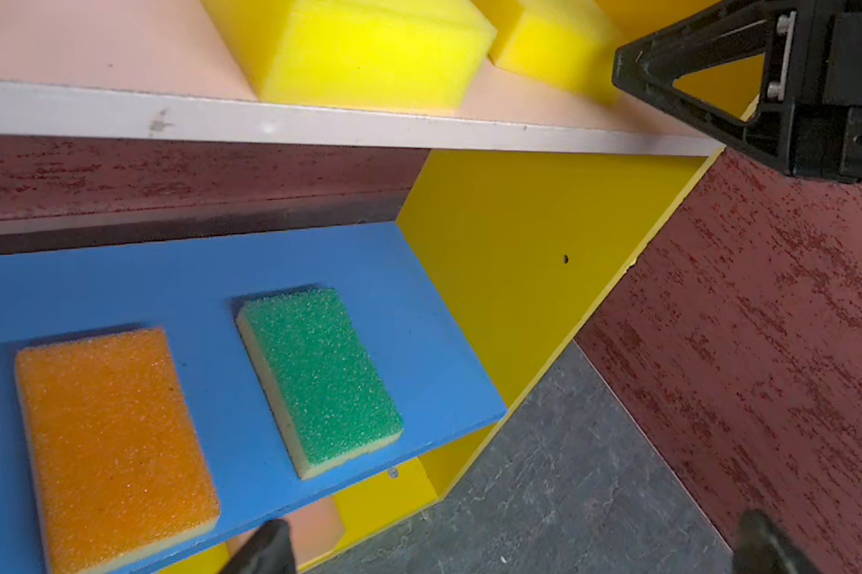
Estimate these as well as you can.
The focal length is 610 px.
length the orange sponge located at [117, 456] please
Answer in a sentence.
End to end, the orange sponge located at [117, 456] spans about 11.6 cm.
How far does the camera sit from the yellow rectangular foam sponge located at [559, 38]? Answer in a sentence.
The picture puts the yellow rectangular foam sponge located at [559, 38] at a depth of 26.1 cm.
